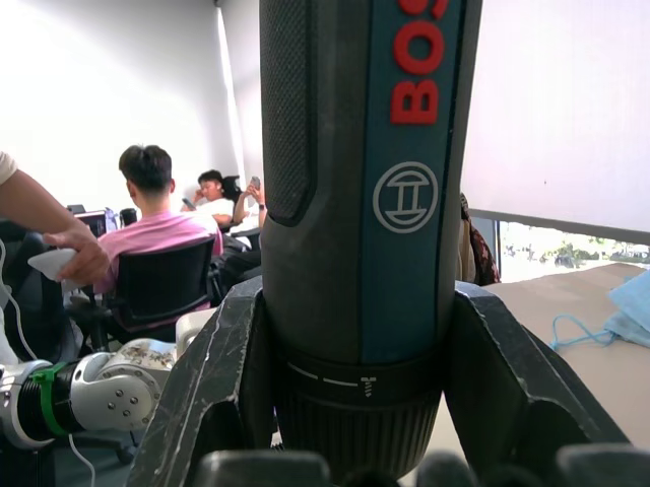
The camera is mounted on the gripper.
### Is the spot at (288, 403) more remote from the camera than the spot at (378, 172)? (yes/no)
Yes

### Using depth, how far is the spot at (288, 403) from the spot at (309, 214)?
I get 0.041 m.

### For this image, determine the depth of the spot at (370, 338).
Approximately 0.068 m.

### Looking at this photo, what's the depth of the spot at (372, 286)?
0.065 m or so.

